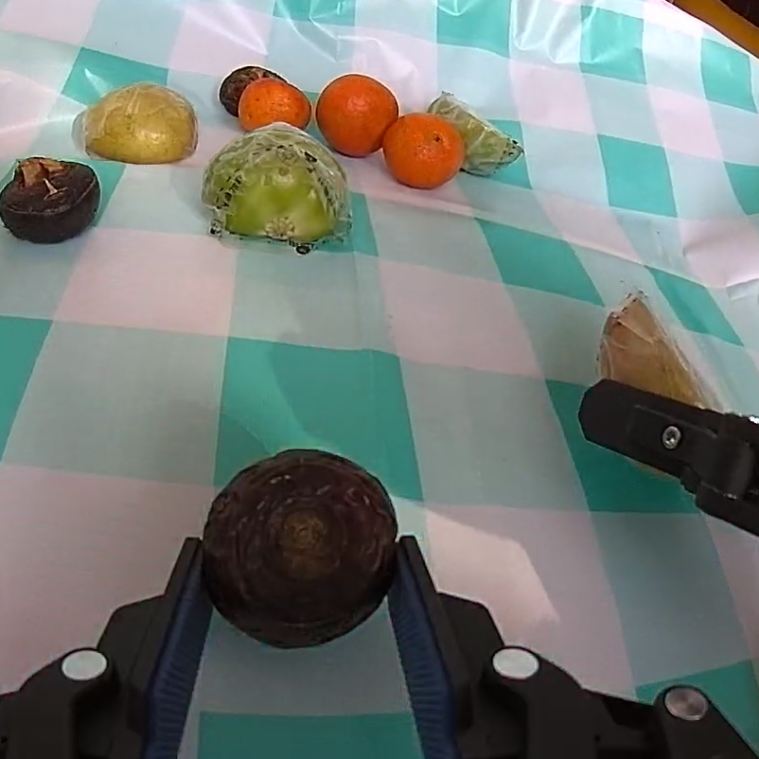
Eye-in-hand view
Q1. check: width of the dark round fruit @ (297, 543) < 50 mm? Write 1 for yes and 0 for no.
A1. 1

